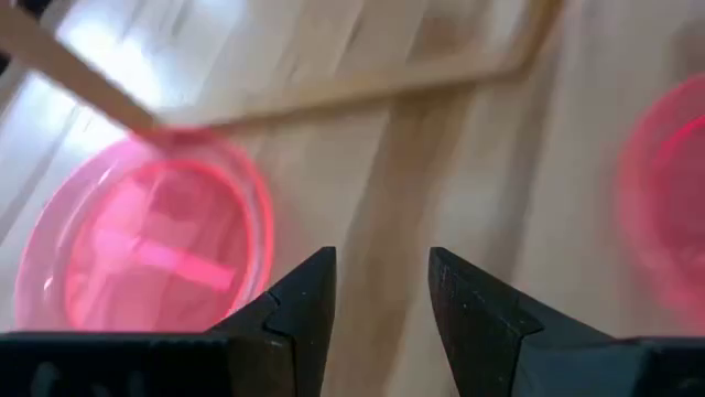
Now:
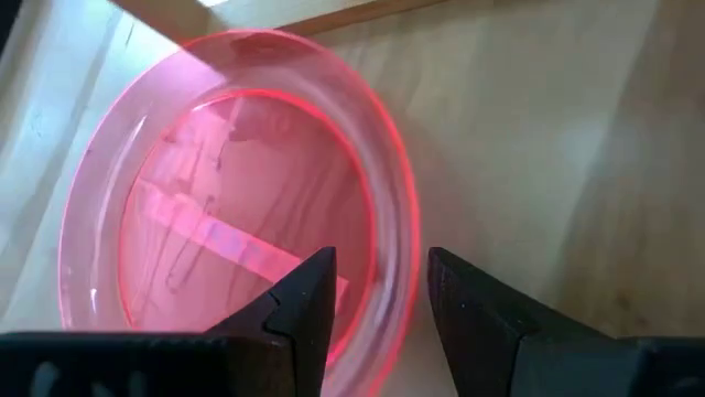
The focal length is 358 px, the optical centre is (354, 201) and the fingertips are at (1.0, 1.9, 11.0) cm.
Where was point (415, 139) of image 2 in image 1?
[276, 197]
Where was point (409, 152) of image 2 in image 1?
[272, 207]
